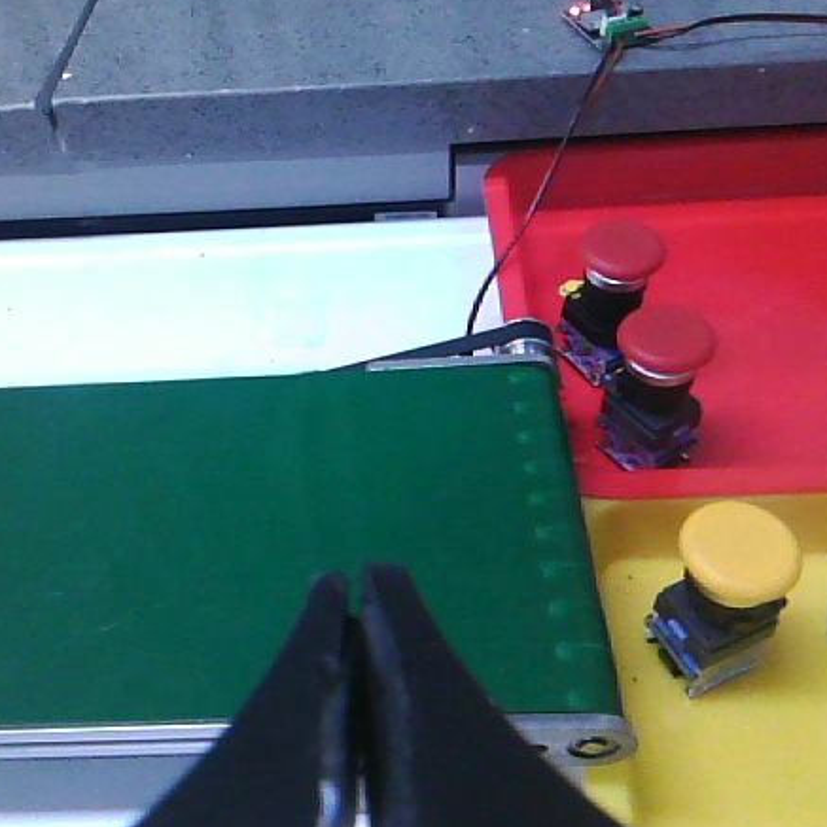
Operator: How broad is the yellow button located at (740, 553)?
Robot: 36 millimetres.
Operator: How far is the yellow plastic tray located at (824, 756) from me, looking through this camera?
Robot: 326 millimetres.
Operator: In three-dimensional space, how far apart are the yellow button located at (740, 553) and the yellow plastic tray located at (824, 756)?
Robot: 88 millimetres.
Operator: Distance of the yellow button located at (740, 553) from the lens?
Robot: 301 millimetres.
